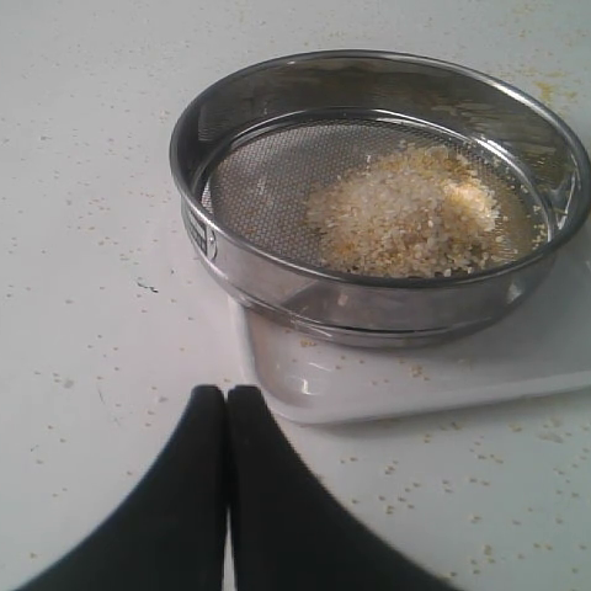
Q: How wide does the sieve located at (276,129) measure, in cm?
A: approx. 18.7 cm
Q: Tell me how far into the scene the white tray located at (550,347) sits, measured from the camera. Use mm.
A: approx. 284 mm
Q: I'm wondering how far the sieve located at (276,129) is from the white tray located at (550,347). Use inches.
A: approx. 8.1 in
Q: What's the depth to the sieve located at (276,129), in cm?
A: approx. 39.4 cm
